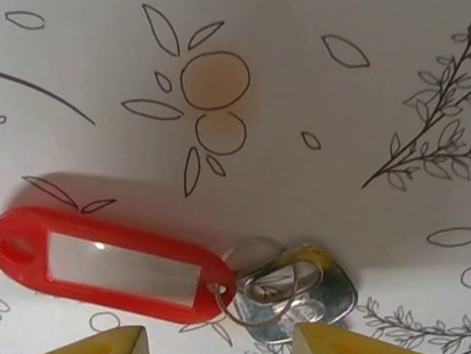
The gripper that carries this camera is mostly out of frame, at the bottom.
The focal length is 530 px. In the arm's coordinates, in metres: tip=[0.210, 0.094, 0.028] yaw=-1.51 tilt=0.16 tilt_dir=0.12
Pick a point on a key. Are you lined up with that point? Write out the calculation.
Key: at (116, 266)
Spot straight below the gripper: (221, 296)
Offset right in the picture ≈ -0.022 m
Offset up in the picture ≈ 0.006 m
Picture right, in the arm's axes = (cos(yaw), sin(yaw)) = (cos(-1.51), sin(-1.51)) = (0.061, -0.998)
Picture up, in the arm's axes = (-sin(yaw), cos(yaw)) = (0.998, 0.061)
Move = offset right * picture right + offset up * picture up = -0.022 * (0.061, -0.998) + 0.006 * (0.998, 0.061) = (0.005, 0.022) m
Target = tip + move = (0.210, 0.094) + (0.005, 0.022) = (0.215, 0.116) m
Distance to move = sqrt(0.005^2 + 0.022^2) = 0.023 m
Lined up (within 0.02 m)? 0.023 >= 0.02, so no
